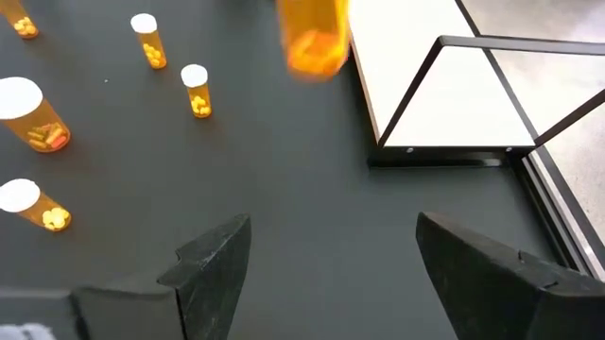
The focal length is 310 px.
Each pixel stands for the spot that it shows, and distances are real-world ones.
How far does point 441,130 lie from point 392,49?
0.141 meters

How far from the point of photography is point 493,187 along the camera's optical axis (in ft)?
1.258

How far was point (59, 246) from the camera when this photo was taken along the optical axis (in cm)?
28.2

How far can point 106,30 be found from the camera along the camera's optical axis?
0.421m

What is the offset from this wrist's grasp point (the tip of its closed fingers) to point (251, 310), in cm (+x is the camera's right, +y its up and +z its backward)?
(-5.8, -10.9, -16.9)

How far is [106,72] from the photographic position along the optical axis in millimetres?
386

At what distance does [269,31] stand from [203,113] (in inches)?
7.43

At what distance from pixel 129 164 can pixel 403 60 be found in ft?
1.186

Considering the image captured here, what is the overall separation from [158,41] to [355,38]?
25.7 centimetres

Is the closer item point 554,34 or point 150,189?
point 150,189

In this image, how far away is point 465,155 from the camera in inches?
14.58

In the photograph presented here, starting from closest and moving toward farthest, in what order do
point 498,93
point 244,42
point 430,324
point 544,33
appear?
point 430,324
point 498,93
point 244,42
point 544,33

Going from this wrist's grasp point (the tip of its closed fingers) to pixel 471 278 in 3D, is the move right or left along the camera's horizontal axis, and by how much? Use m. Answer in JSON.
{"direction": "right", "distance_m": 0.032}

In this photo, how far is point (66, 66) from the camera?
1.255ft

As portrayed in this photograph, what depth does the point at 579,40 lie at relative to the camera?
216.8 centimetres

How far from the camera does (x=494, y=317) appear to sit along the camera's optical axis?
69 mm

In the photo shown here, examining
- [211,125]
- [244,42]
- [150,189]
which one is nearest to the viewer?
[150,189]

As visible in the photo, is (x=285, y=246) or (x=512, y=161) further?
(x=512, y=161)

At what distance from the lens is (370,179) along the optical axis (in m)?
0.364

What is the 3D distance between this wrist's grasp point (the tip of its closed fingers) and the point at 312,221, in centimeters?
22.2

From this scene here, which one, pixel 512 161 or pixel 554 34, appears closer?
pixel 512 161

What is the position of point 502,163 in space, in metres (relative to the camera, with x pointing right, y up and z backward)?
(0.261, 0.009, -0.397)

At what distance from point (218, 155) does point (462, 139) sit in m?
0.284

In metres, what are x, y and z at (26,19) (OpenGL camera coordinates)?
(-0.351, 0.192, -0.385)

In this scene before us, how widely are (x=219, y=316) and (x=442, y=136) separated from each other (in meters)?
0.339

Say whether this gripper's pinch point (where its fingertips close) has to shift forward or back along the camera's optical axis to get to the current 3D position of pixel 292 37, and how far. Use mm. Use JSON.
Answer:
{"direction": "forward", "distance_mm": 60}

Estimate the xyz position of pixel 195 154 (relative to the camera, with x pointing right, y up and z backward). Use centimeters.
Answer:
(-12.4, 1.9, -34.8)
